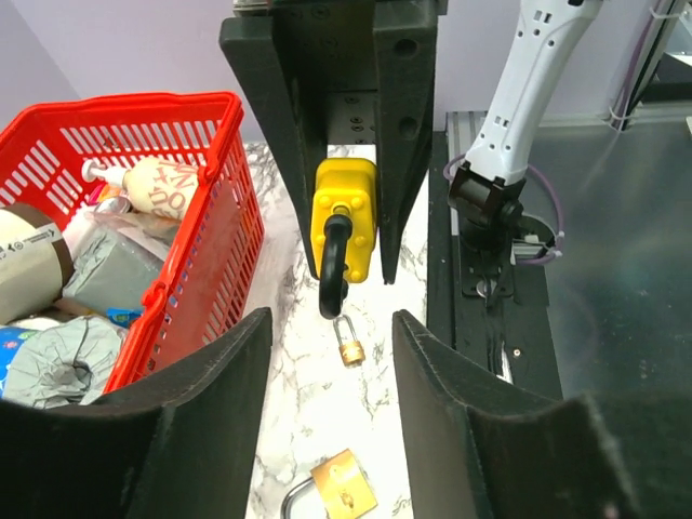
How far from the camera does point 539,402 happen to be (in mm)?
74

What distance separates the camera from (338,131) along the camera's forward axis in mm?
225

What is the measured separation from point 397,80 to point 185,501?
0.146 meters

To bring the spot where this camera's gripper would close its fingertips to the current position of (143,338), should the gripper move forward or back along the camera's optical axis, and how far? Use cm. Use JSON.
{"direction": "forward", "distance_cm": 19.3}

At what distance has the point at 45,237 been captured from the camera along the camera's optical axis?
0.473 metres

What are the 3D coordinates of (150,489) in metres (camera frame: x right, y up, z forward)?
(-0.029, -0.033, 0.061)

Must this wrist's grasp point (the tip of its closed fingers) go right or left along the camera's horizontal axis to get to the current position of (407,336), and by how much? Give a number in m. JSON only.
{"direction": "right", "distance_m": 0.022}

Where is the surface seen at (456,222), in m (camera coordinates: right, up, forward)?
(0.169, 0.067, 0.665)

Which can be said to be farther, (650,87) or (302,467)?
(650,87)

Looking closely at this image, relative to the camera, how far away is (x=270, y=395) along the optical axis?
21.54 inches

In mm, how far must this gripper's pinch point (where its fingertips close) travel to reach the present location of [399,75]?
92

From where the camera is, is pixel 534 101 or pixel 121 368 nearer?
pixel 121 368

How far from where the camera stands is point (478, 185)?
51.6 cm

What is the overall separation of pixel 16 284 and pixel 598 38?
33.82 inches

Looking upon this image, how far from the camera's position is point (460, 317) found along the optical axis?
57.4 cm

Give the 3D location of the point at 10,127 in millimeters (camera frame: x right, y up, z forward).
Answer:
(-443, 180, 548)

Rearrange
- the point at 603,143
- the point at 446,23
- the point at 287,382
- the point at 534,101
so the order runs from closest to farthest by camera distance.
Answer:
1. the point at 534,101
2. the point at 287,382
3. the point at 446,23
4. the point at 603,143

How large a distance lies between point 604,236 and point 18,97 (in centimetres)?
99.9

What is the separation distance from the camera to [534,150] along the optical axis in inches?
28.94

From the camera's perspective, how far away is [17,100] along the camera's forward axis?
0.740 meters

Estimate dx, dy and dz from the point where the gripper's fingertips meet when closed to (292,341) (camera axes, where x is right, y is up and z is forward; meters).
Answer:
(-0.072, -0.087, 0.438)

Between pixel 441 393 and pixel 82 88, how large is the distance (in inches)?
40.22

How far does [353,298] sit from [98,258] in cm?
32.4

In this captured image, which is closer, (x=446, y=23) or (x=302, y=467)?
(x=302, y=467)

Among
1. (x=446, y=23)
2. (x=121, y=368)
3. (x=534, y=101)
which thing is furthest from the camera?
(x=446, y=23)

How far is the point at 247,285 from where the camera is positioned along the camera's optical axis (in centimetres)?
62.3

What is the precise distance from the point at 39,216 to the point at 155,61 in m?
0.438
